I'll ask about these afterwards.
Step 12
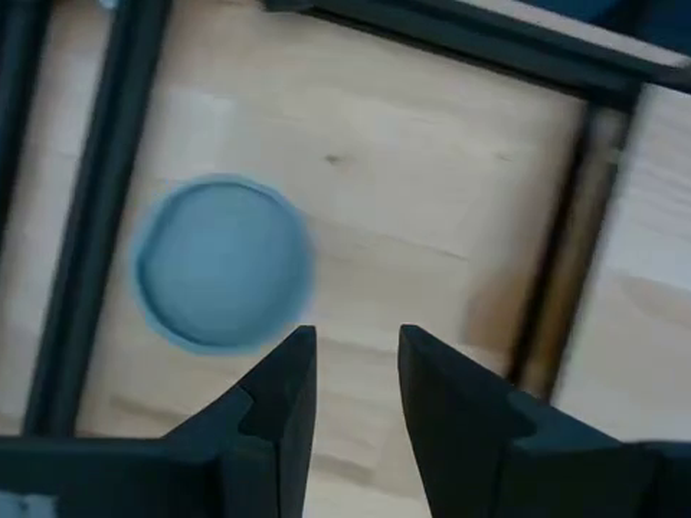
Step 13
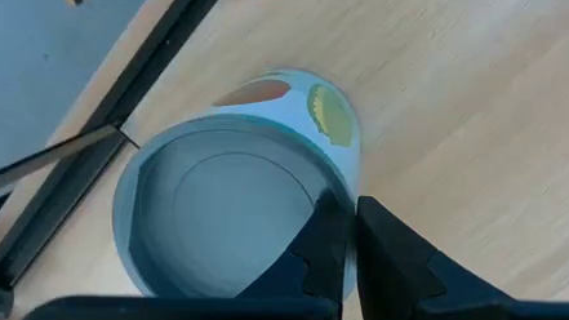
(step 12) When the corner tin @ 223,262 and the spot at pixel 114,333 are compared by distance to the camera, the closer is the corner tin @ 223,262.
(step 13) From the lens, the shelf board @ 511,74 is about 159 millimeters away.
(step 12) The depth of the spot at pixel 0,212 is 210 millimeters.
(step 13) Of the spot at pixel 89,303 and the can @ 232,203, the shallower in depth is the spot at pixel 89,303.
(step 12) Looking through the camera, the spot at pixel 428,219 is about 257 millimeters away.
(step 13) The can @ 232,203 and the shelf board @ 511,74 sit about 122 millimeters from each other.
